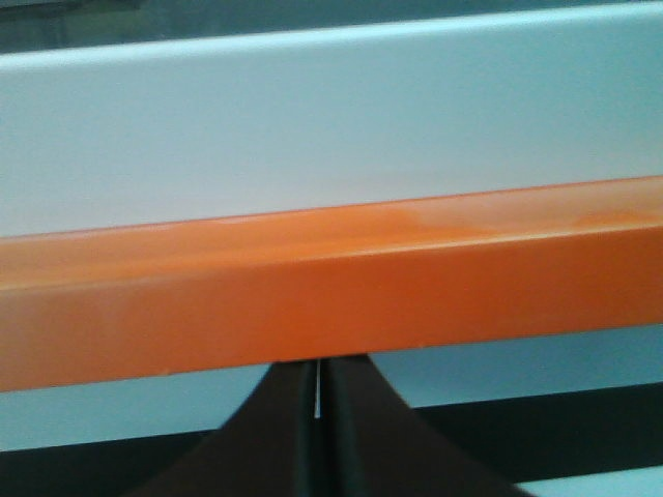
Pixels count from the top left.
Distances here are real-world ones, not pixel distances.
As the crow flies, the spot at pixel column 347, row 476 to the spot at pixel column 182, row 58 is 0.087 m.
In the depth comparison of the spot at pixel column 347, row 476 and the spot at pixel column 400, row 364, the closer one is the spot at pixel column 347, row 476.
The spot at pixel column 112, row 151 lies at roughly 0.116 m from the camera.
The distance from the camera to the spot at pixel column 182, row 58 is 0.108 m.
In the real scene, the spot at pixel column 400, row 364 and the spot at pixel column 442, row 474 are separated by 0.112 m, point to point.
